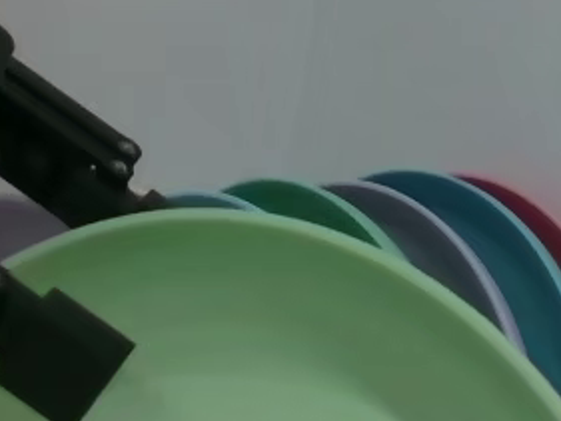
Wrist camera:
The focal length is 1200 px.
Give the 3D distance separating the surface at (398, 212) and the surface at (468, 222). Measure in centimetres. A rough figure will do. Tell me briefly. -> 4 cm
Give the 3D distance separating the surface at (558, 32) and the surface at (290, 112). Measure in centimetres. A rough figure will do. Tell me briefly. -> 16 cm
Give the 3D distance separating the surface at (182, 96) and the surface at (392, 126). Measure in centimetres. A rough figure will do. Tell me briefly. -> 14 cm
I need to know which is nearer the camera, the surface at (182, 96) or the surface at (508, 166). Tell me briefly. -> The surface at (508, 166).
distance camera the surface at (558, 32)
Measure in centimetres. A rough figure will do. Tell me briefly. -> About 49 cm.
Report the depth difference of the surface at (392, 126) with respect to the surface at (468, 222). Measure in centimetres. A rough figure will do. Tell me briefly. -> About 8 cm.
